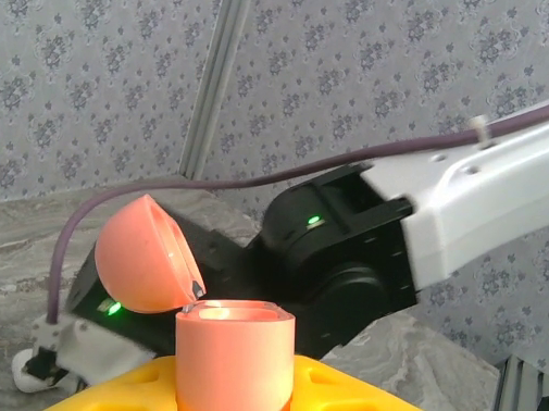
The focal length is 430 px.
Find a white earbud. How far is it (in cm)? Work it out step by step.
Pixel: (23, 386)
Endpoints: (16, 354), (37, 391)
Size in the image = √((37 − 16)² + (391 − 354)²) = 43 px
Actual size ≈ 4.1 cm
Depth = focal length × actual size ÷ size in the image = 430 × 4.1 ÷ 43 = 41.0 cm
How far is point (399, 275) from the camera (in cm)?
21.4
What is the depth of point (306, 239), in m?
0.21
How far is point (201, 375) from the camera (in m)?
0.07
